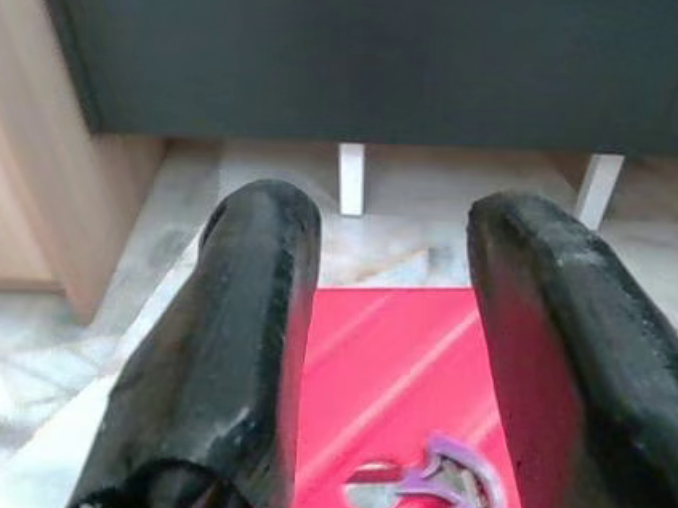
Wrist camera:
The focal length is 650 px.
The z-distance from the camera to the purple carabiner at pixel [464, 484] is 29.6 cm.
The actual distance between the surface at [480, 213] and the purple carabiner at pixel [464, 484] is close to 22.9 cm.
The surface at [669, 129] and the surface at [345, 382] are 70.6 cm apart.
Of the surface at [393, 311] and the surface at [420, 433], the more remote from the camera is the surface at [393, 311].
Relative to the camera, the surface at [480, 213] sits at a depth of 9.9 cm.
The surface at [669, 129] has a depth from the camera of 84.8 cm.
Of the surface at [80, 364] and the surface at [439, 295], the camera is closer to the surface at [439, 295].
